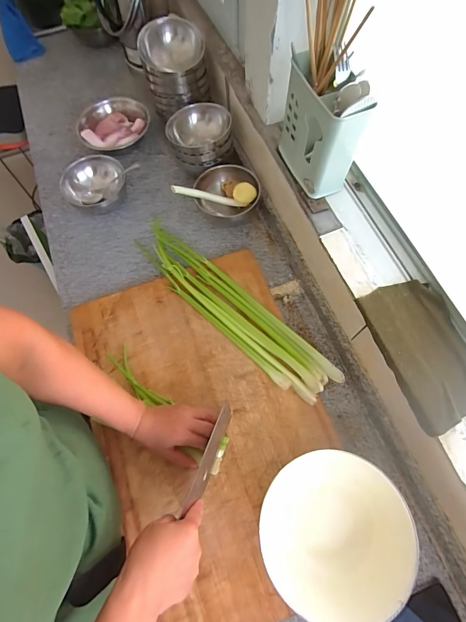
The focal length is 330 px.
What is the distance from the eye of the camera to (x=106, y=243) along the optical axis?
2.486ft

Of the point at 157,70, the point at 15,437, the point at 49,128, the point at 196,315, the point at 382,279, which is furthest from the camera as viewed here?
the point at 49,128

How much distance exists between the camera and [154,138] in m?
0.873

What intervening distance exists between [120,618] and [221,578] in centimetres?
22.9

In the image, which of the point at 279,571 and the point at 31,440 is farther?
the point at 279,571

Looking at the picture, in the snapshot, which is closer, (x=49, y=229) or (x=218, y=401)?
(x=218, y=401)

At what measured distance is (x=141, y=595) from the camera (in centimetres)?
32.1

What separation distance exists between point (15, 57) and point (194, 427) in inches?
51.23

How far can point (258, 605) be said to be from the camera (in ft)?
1.555

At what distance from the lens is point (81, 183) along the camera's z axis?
30.32 inches

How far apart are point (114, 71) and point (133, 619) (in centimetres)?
128.8

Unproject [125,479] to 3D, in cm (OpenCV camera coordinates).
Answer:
(-17.9, 28.0, 54.5)

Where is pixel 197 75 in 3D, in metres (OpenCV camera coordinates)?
(-0.079, -0.527, 0.735)

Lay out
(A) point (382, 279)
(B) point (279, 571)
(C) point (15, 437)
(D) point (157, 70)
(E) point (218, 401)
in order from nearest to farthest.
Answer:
(C) point (15, 437)
(B) point (279, 571)
(A) point (382, 279)
(E) point (218, 401)
(D) point (157, 70)

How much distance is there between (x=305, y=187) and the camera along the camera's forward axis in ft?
1.900

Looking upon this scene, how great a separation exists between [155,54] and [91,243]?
1.461 feet

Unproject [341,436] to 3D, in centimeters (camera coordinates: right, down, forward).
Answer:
(19.2, 22.1, 57.8)

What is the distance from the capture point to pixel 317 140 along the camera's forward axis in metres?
0.493

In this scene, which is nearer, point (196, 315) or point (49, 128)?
point (196, 315)

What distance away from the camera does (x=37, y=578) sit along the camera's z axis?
248 millimetres

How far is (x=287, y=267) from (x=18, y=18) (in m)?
1.325

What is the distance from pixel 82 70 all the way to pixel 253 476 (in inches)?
51.11

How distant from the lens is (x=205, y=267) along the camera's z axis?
26.90 inches
